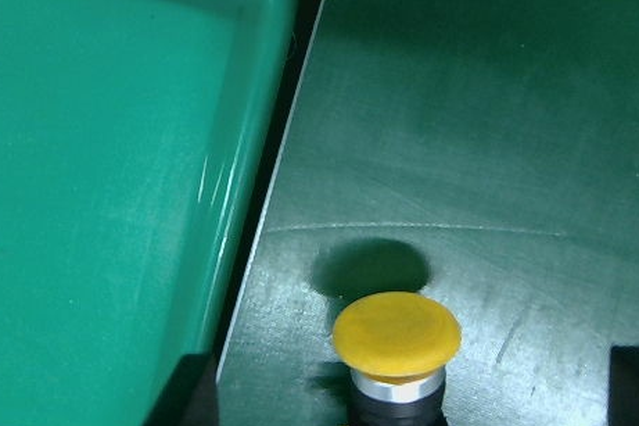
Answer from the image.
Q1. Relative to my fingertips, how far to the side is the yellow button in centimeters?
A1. Around 0.2 centimetres to the left.

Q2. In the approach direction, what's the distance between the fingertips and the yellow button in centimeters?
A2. Approx. 3.5 centimetres.

